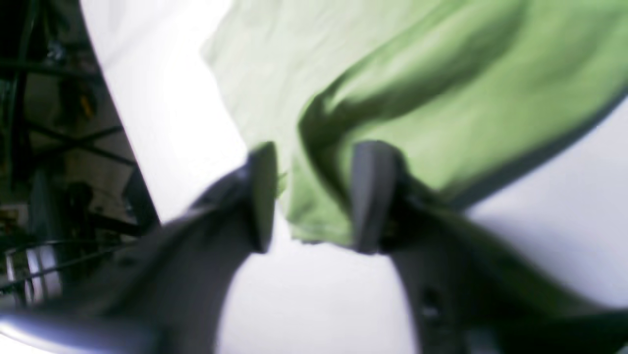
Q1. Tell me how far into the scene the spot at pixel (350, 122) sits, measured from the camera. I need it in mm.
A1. 187 millimeters

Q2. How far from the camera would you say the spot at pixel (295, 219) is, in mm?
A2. 228 millimeters

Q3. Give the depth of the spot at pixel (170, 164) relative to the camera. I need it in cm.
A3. 36.9 centimeters

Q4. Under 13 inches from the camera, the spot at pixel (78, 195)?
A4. no

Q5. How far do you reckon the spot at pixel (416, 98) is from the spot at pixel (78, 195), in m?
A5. 0.730 meters

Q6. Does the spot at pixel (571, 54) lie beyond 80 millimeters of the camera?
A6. yes

